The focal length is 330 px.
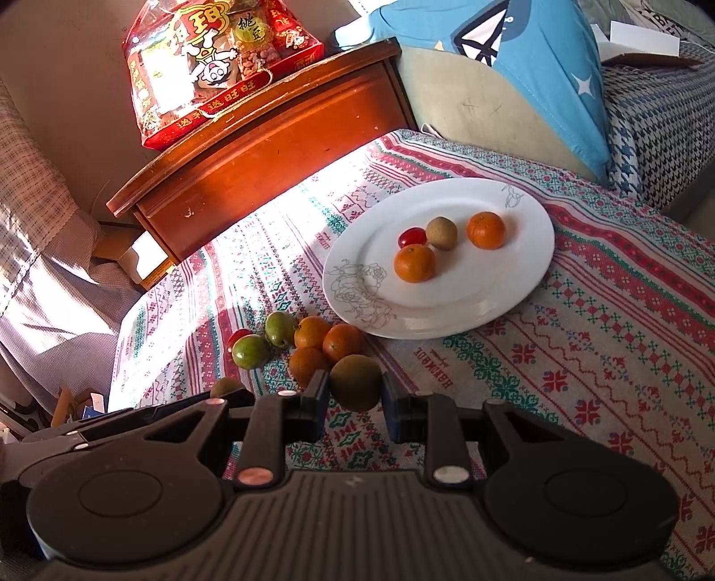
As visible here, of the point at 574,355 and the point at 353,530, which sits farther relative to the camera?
the point at 574,355

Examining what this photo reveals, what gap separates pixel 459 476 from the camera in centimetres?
5.6

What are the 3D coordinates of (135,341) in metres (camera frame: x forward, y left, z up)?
(0.394, 0.305, -0.057)

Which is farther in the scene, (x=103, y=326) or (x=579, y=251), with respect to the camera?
(x=103, y=326)

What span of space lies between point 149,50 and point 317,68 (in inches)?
15.86

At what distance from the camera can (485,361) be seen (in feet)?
0.623

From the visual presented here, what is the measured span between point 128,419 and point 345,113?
0.467m

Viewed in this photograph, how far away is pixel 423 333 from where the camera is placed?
211 millimetres

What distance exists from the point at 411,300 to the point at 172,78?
0.602m

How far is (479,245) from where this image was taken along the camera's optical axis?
0.246 m

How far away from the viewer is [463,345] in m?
0.205

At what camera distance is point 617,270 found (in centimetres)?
18.5

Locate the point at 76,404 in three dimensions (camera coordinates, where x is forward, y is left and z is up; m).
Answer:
(0.475, 0.560, -0.211)

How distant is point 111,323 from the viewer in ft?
1.698

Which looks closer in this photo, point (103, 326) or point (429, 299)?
point (429, 299)

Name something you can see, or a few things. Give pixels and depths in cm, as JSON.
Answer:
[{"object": "plate", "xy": [527, 286], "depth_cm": 19.9}, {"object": "patterned cloth", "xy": [603, 340], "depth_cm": 16.0}, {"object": "pale brown fruit", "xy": [441, 233], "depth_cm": 26.0}, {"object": "small tomato", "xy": [411, 236], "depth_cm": 27.9}]

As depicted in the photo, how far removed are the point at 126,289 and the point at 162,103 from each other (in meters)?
0.377

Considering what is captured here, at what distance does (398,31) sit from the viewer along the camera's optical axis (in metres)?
0.354
